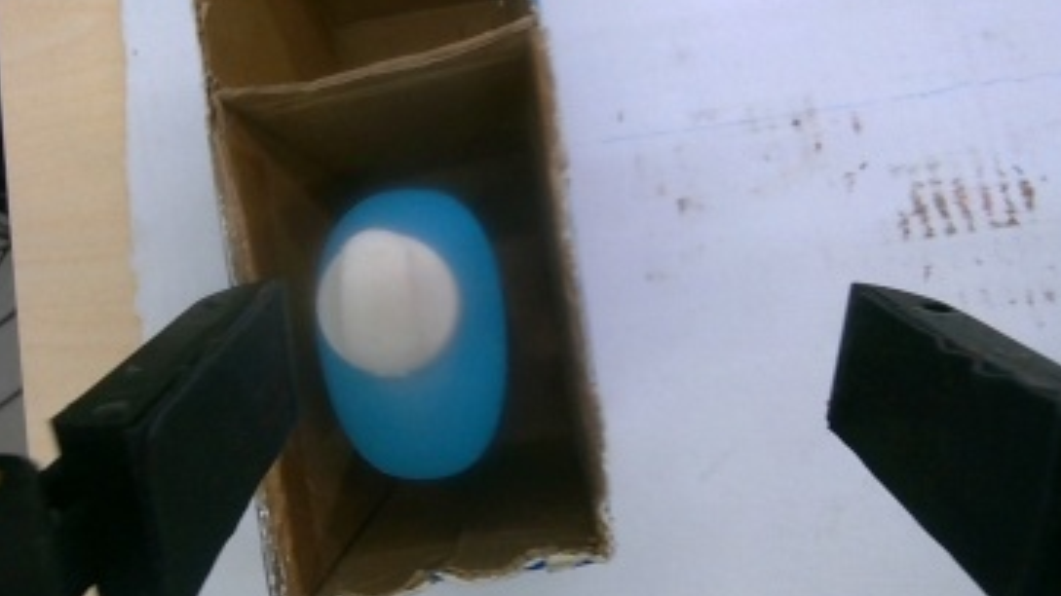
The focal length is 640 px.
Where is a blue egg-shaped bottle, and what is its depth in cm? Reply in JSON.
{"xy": [407, 276], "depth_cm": 14.3}
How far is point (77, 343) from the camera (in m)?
0.37
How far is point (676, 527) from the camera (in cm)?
33.1
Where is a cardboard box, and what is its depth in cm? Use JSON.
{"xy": [375, 39], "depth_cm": 34.9}
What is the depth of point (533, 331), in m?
0.33
